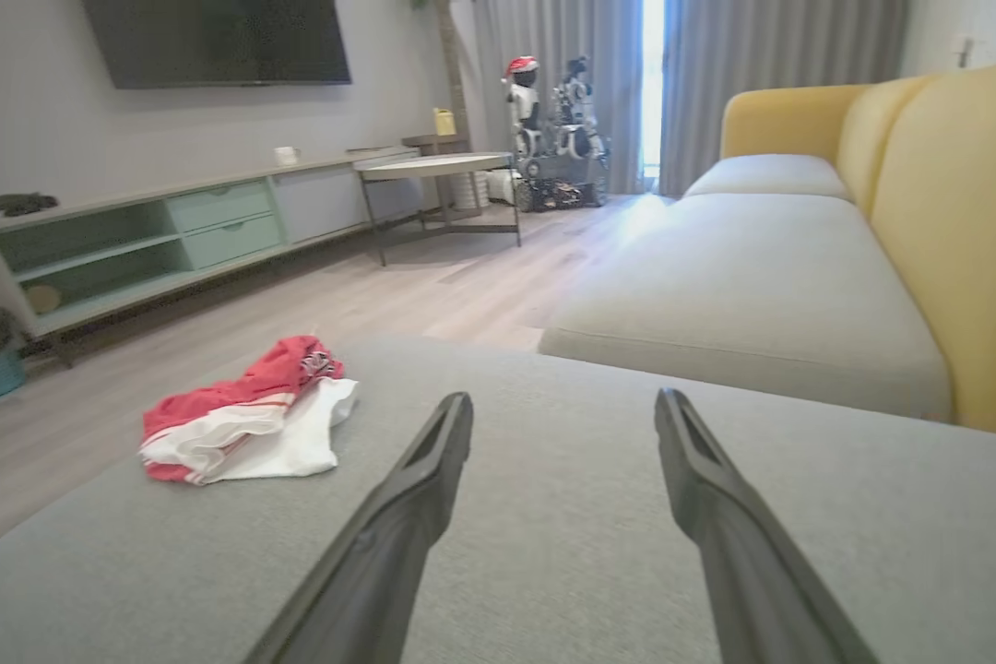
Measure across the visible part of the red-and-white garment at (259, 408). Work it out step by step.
True size ≈ 21.4 cm
Edges: (144, 419), (352, 401)
Size in pixels = √((352 − 144)² + (419 − 401)²) = 209 px
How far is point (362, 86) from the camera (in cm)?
276.7
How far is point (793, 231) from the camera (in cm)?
100.7
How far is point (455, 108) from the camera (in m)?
3.339
